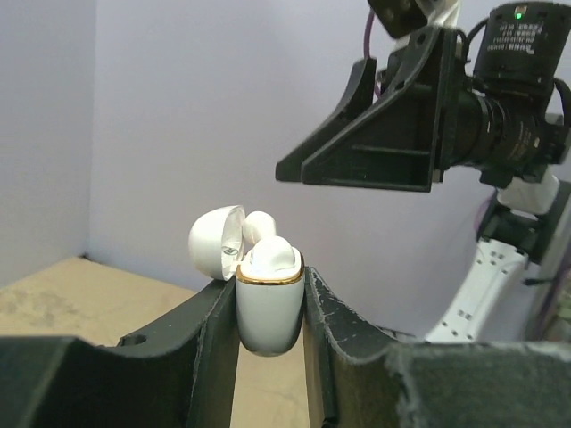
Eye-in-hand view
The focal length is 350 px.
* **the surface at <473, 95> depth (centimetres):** 25.1
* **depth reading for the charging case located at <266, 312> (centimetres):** 10.8
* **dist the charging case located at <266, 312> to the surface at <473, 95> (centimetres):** 23.3
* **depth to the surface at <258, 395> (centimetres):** 53.9
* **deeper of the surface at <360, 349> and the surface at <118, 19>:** surface at <118, 19>
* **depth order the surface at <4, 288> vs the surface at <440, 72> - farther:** surface at <4, 288>
